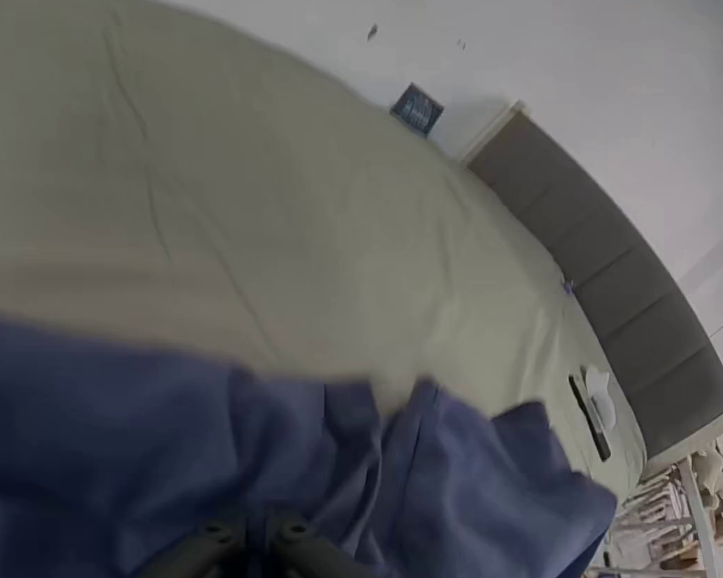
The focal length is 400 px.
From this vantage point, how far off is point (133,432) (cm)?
11.0 cm

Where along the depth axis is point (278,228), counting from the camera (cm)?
27.9 cm

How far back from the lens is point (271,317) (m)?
0.214 m

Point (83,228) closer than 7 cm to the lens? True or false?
False

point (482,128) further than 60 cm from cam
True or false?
True

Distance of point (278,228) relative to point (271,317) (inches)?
3.5 in

